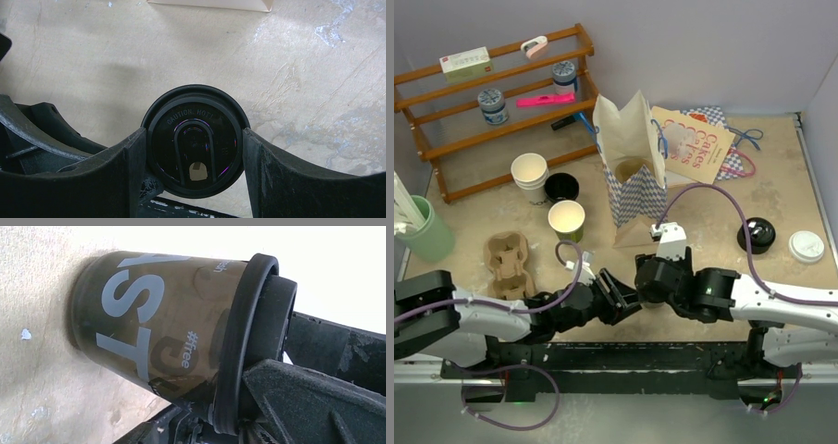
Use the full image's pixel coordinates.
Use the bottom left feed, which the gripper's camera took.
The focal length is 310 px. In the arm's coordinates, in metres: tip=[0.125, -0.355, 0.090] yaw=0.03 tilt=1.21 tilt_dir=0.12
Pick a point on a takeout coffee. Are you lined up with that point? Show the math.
Takeout coffee: pixel (144, 323)
Going straight down, the gripper lands at: (60, 383)
Gap right in the image ≈ 0.014 m
Gap up in the image ≈ 0.044 m
Image right, in the arm's axes = (cos(yaw), sin(yaw)) = (cos(0.03), sin(0.03)) = (1.000, 0.030)
Image up, in the arm's axes = (-sin(yaw), cos(yaw)) = (-0.030, 1.000)
Move = gap right · image right + gap up · image up = 0.014 · (1.000, 0.030) + 0.044 · (-0.030, 1.000) = (0.013, 0.044) m
Goal = tip + move = (0.125, -0.355) + (0.013, 0.044) = (0.138, -0.311) m
Length of the move = √(0.013² + 0.044²) = 0.046 m
Lined up (within 0.02 m)? 0.046 ≥ 0.02, so no
